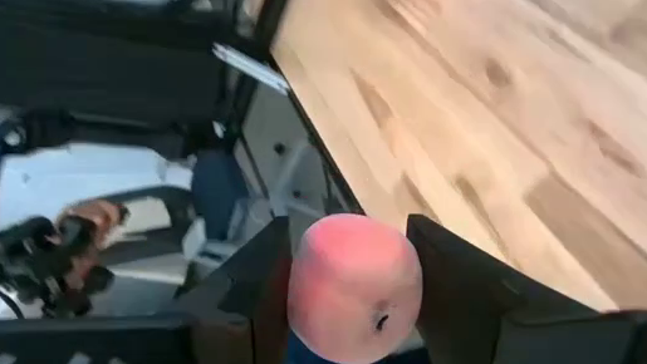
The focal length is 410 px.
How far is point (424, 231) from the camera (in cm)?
9.3
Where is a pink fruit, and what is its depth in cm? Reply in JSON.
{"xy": [356, 271], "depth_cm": 8.6}
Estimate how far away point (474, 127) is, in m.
0.41
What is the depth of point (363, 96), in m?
0.56
